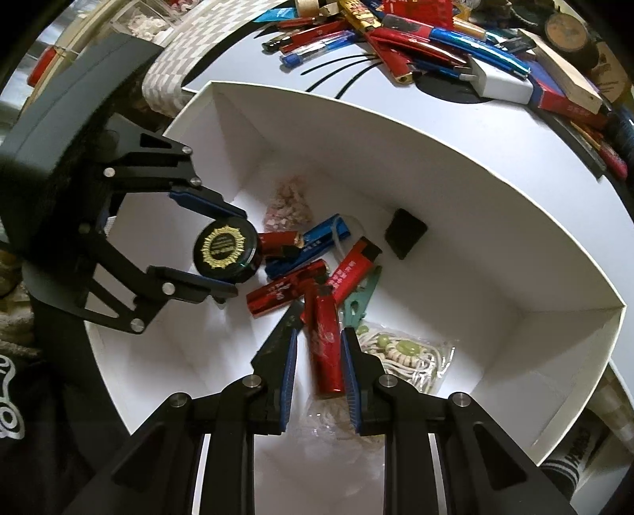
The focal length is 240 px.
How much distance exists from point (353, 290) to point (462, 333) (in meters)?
0.091

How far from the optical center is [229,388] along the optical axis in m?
0.073

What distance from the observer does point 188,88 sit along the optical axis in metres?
0.231

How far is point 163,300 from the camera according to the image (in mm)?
113

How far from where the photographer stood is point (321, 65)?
0.534 ft

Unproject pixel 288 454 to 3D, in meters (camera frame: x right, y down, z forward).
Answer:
(-0.030, 0.177, 0.188)

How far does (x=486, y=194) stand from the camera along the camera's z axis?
81 millimetres

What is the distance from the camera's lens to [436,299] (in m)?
0.168

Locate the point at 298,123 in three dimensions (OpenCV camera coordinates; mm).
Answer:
(-15, -102, 145)

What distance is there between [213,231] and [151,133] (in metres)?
0.089

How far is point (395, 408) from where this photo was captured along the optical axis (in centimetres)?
6.4

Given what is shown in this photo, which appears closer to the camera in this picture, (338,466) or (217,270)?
(217,270)

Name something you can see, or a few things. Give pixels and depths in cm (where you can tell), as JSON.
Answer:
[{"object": "white charger", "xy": [499, 82]}, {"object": "wooden block", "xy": [562, 79]}, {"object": "red lighter", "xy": [326, 349], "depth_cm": 12.5}, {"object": "round tin", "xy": [566, 31]}, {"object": "gold emblem", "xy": [223, 253], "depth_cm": 14.8}, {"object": "white box", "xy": [455, 155], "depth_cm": 7.6}]

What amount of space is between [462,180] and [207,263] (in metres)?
0.150

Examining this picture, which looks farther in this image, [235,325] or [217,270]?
[235,325]

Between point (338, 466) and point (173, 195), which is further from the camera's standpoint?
point (338, 466)

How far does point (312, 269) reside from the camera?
19.6cm
